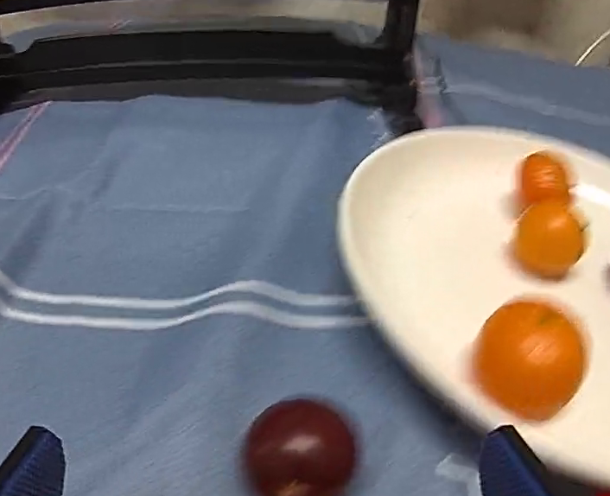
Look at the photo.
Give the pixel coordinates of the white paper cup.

no white paper cup in view

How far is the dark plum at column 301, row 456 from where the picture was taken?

14.8cm

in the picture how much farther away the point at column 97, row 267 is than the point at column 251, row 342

3.3cm

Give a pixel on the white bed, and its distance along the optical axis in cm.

not in the image

